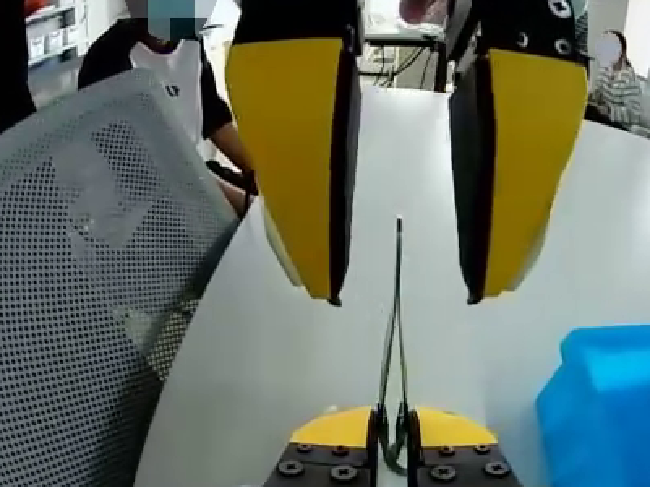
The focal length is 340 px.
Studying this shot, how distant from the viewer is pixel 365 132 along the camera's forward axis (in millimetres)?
452

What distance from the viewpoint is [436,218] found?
28.1 centimetres

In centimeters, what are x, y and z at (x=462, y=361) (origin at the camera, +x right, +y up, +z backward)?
(7.5, -6.6, -17.1)

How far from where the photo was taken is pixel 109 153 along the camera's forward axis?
0.647 ft

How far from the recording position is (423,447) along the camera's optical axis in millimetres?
77

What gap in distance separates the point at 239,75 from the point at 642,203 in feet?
1.60

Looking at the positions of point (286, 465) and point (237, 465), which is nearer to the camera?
point (286, 465)

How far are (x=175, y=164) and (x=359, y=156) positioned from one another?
212 millimetres

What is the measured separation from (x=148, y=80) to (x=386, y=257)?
234 mm

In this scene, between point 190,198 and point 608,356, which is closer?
point 608,356

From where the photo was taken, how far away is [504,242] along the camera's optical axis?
57 millimetres

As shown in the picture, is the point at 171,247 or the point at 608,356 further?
the point at 171,247

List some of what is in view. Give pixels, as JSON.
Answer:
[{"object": "tweezers", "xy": [397, 330]}]

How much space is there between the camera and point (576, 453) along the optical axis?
0.301ft

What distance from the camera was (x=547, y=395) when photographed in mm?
130

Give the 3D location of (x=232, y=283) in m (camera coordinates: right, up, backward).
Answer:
(-0.065, -0.027, -0.233)

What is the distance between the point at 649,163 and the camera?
421mm

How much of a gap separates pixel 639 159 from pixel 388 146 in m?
0.50
